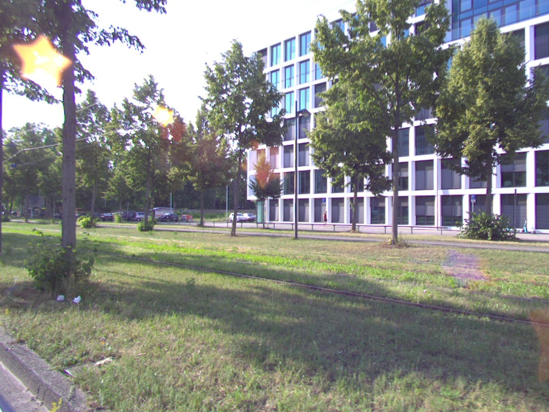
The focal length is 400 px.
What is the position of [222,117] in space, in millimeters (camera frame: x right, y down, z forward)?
(-2668, -4486, 21282)

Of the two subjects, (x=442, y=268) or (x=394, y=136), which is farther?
(x=394, y=136)

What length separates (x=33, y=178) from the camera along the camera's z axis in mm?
50245

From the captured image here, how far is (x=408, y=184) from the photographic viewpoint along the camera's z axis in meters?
39.4

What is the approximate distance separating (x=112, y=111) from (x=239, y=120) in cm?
1226

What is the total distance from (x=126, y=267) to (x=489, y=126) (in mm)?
20367

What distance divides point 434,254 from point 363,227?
103 feet

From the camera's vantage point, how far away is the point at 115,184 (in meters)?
57.3

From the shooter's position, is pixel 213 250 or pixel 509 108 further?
pixel 509 108

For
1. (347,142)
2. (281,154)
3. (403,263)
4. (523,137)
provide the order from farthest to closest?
(281,154) > (523,137) > (347,142) > (403,263)

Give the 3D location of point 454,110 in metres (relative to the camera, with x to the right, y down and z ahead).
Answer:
(6.14, -3.17, 13.17)

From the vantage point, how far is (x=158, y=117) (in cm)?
2879

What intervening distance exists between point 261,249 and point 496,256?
8.03 m

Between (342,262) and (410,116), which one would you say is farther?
(410,116)

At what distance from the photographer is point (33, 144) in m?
50.0

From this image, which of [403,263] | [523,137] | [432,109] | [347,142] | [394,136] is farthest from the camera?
[523,137]

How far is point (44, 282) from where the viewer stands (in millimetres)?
8611

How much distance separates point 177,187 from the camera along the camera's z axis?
167 feet

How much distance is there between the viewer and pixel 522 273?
8.53 metres

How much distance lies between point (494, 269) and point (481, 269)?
0.97 ft

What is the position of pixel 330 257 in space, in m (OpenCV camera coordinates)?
(1.75, 1.54, 12.40)

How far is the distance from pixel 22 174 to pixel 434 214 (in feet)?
149

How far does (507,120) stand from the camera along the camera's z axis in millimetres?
20839
